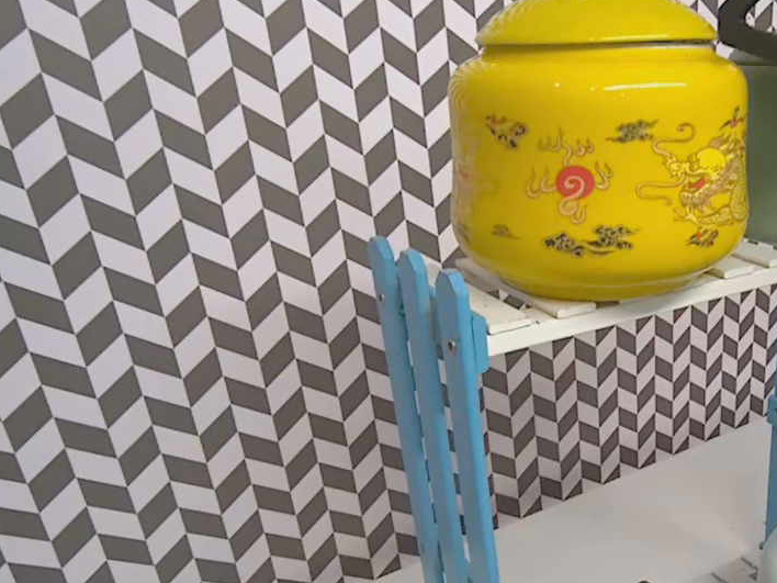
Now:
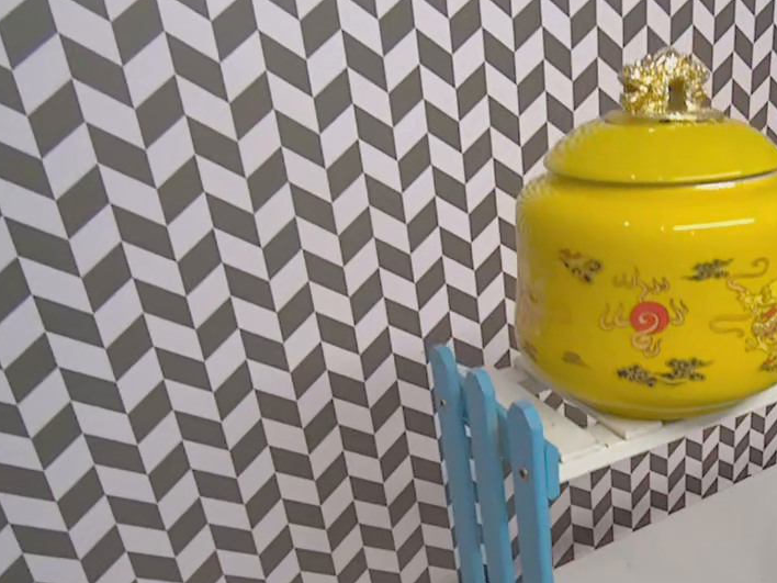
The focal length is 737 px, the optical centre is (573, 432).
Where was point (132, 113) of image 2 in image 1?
[76, 22]
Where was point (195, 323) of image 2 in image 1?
[145, 244]
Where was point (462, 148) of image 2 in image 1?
[420, 80]
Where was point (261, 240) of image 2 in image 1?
[213, 163]
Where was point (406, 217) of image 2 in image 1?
[363, 148]
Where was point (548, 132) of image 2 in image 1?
hidden
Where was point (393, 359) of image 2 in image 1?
[351, 294]
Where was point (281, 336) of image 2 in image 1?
[234, 263]
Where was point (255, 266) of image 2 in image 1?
[206, 188]
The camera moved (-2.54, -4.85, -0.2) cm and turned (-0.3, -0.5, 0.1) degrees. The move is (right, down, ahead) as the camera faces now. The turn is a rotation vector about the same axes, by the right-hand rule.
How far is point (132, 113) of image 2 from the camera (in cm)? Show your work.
In image 1: (76, 22)
Lens distortion: small, but non-square pixels can throw off triangulation
Estimated depth ≈ 42.3 cm
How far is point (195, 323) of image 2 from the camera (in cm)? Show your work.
In image 1: (145, 244)
Lens distortion: small, but non-square pixels can throw off triangulation
Estimated depth ≈ 47.3 cm
